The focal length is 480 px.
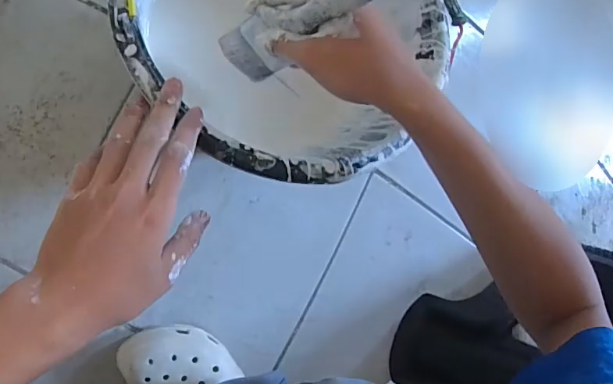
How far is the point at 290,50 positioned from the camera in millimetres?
322

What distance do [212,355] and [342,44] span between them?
1.170 ft

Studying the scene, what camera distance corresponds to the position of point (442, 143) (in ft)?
0.984

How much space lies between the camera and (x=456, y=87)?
710 mm

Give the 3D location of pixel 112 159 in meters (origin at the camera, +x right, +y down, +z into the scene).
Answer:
(-0.121, -0.022, 0.286)

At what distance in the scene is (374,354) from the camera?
62.0cm

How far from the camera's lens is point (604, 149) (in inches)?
34.28

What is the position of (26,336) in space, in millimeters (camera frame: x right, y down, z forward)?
(-144, 76, 212)

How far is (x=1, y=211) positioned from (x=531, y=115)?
81.7 centimetres

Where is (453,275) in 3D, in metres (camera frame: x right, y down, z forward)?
(0.220, 0.117, 0.678)

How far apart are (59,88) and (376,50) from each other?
364mm

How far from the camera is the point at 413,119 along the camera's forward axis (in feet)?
0.974

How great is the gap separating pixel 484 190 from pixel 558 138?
63.0 centimetres

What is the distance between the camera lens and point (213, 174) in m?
0.545

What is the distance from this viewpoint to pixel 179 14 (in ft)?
1.406

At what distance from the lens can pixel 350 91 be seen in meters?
0.305
